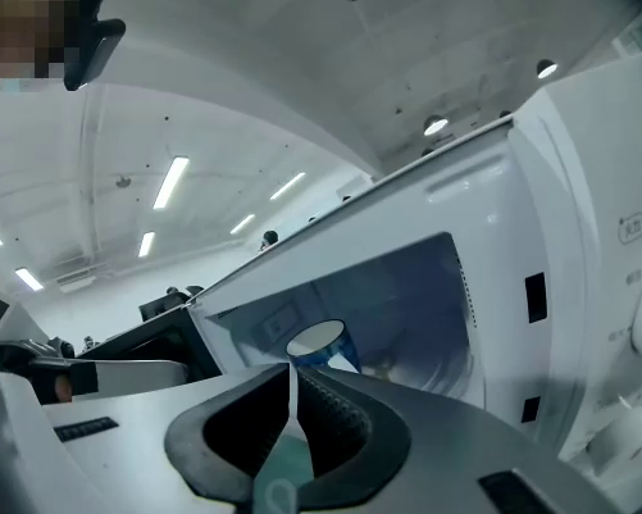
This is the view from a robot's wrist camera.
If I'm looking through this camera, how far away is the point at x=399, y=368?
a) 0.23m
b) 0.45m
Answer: a
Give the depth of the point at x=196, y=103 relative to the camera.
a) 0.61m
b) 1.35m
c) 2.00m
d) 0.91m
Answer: c
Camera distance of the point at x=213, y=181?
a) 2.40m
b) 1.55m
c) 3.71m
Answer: c
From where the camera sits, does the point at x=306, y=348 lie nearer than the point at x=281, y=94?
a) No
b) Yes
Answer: b
